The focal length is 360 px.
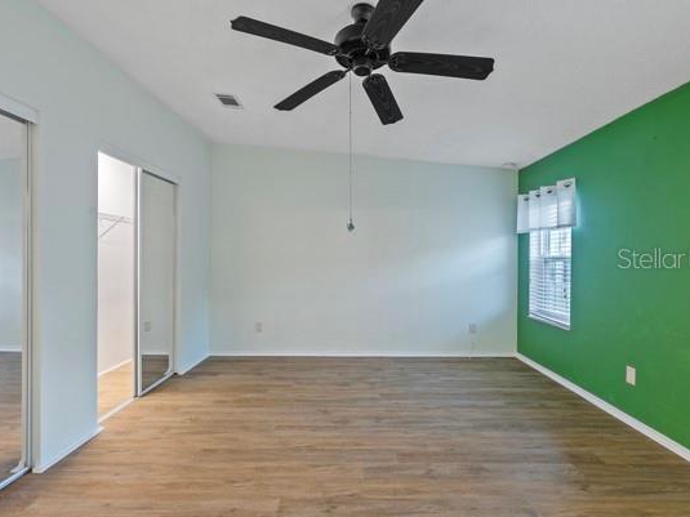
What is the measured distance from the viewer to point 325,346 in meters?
4.64

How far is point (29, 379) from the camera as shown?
2.13 meters

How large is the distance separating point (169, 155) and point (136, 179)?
51cm

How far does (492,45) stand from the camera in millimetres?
2098

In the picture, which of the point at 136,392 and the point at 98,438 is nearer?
the point at 98,438

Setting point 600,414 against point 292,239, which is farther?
point 292,239

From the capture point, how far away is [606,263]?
9.98ft

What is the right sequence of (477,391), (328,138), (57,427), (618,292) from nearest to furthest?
1. (57,427)
2. (618,292)
3. (477,391)
4. (328,138)

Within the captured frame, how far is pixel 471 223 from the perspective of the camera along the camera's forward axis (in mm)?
4632

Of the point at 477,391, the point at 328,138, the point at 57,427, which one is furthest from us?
the point at 328,138

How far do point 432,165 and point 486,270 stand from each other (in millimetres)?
1525

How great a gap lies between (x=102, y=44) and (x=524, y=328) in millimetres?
4977

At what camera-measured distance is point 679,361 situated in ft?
7.83

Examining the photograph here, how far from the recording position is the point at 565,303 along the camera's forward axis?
12.0ft

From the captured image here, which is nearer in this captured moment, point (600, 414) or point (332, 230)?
point (600, 414)

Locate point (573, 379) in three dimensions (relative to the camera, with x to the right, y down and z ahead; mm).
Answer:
(2241, 1190, 3480)

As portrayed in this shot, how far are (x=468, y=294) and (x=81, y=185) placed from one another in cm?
413

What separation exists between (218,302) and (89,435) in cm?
221

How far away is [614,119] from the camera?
115 inches

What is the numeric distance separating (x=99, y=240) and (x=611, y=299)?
4.96 metres

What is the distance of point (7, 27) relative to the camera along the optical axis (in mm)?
1920

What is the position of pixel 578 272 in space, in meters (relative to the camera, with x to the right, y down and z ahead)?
(2.26, 0.14, 3.43)

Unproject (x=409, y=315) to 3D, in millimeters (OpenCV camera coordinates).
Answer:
(838, 737, 4640)
